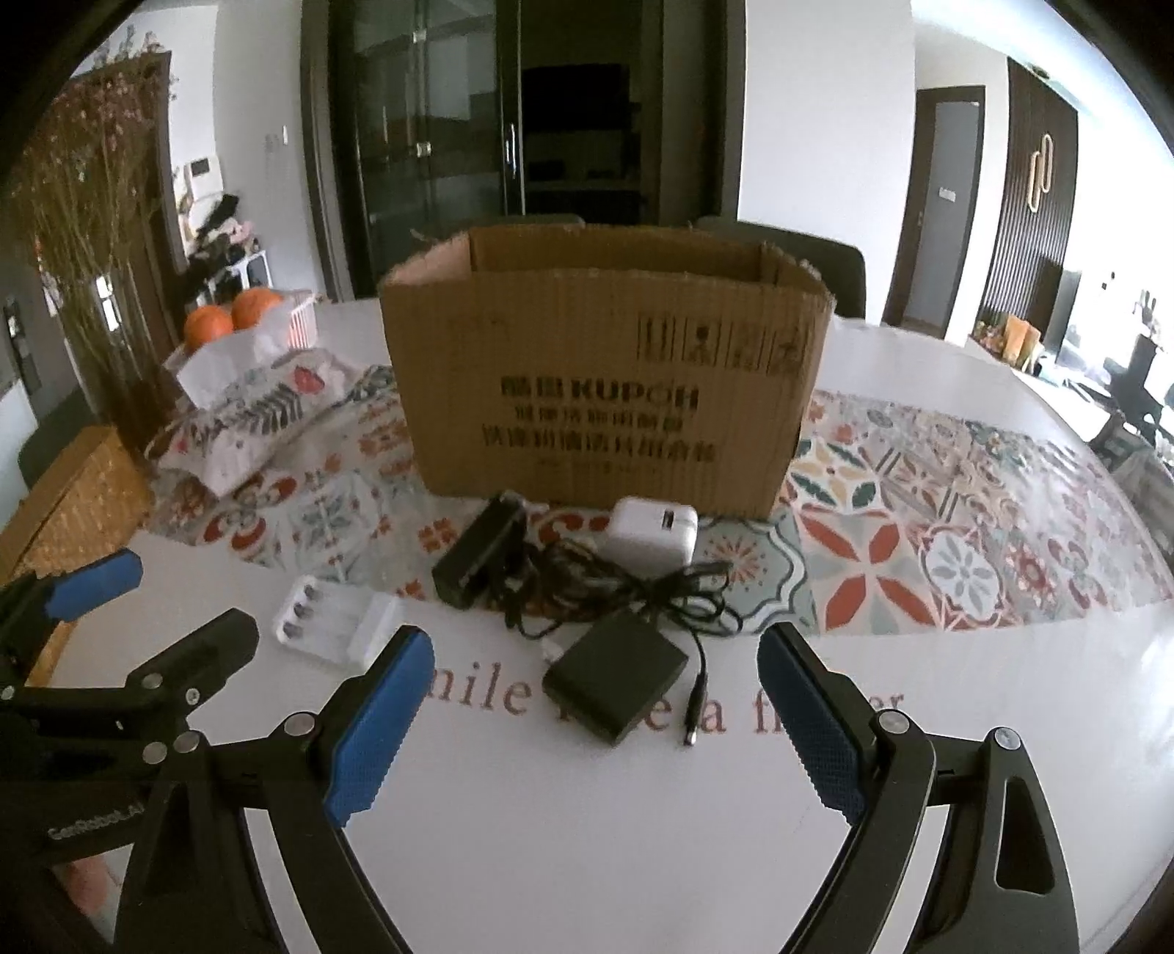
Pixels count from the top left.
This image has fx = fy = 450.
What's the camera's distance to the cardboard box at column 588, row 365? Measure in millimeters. Roughly 213 millimeters
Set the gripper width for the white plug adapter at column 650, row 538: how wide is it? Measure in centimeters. Roughly 4.3 centimeters
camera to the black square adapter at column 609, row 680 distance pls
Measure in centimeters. Roughly 17.0 centimeters
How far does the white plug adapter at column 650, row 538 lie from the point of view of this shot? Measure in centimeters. Roughly 21.1 centimeters
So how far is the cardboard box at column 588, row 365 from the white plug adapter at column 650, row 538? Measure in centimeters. Roughly 8.8 centimeters
